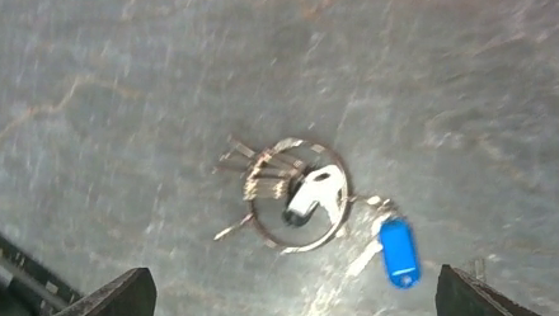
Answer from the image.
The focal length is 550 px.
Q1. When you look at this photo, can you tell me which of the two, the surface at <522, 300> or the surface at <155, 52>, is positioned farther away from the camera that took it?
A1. The surface at <155, 52>.

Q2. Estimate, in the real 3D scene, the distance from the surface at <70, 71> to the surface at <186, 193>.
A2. 18.3 centimeters.

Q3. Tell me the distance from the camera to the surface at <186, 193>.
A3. 45.7 centimeters.

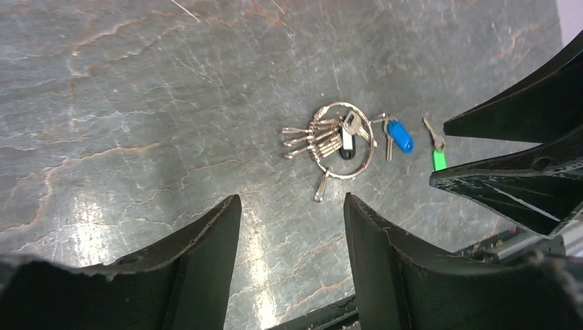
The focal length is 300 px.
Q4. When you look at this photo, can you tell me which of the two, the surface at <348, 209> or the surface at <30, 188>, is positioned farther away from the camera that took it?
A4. The surface at <30, 188>.

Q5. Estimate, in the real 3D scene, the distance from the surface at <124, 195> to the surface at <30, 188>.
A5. 5.8 centimeters.

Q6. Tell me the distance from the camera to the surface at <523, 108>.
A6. 20.6 centimeters.

